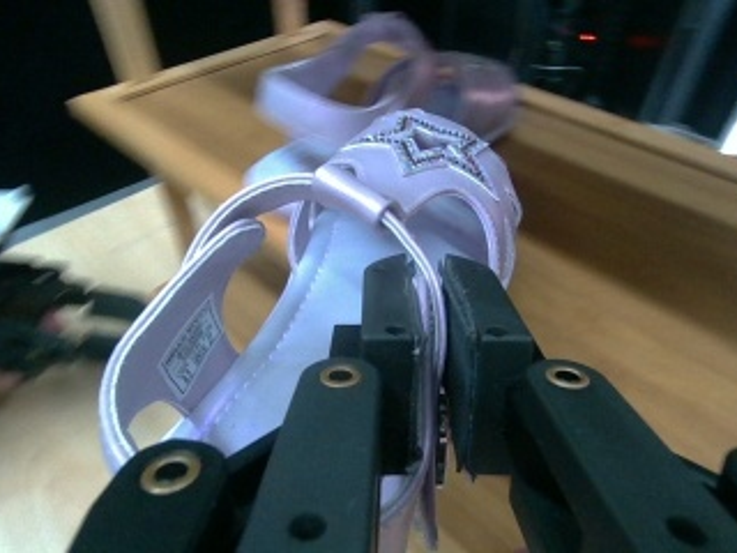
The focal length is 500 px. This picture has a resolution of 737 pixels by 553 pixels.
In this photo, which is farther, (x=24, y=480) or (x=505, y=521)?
(x=24, y=480)

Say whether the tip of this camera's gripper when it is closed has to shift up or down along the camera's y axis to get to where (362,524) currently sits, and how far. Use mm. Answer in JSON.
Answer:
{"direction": "down", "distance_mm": 18}

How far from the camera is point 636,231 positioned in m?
0.235

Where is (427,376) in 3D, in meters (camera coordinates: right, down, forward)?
(0.011, 0.019, 0.093)

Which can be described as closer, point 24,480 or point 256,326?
point 24,480

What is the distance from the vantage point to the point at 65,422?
368mm

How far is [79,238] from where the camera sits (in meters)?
0.524

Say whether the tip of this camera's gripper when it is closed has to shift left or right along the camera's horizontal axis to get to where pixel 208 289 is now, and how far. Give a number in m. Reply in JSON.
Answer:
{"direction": "left", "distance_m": 0.053}

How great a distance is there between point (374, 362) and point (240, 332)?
36.3cm

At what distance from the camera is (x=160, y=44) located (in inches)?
45.96

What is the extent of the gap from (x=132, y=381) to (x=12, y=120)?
119.2 cm

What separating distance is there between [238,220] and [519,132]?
21.8 centimetres

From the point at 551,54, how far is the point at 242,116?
1866 mm

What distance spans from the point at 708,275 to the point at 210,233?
205mm

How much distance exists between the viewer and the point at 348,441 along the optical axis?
0.198 feet

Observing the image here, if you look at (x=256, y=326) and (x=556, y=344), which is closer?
(x=556, y=344)

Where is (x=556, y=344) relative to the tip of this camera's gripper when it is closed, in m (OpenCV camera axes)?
(0.061, 0.019, 0.077)

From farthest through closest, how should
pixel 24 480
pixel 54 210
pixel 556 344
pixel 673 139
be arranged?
pixel 54 210 → pixel 24 480 → pixel 673 139 → pixel 556 344

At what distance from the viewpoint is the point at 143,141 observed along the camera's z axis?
28.0 centimetres

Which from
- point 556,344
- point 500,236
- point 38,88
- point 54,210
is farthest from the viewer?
point 54,210

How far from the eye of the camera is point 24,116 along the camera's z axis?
1.038 meters

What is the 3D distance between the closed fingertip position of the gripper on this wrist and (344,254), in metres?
0.048

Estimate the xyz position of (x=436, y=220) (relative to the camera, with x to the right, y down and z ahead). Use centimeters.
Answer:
(2.0, -1.6, 14.5)

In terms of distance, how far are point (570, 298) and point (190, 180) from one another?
0.622 feet

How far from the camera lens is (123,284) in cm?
47.5

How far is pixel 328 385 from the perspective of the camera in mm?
71

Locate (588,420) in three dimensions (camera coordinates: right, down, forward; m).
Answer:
(0.028, 0.018, 0.063)
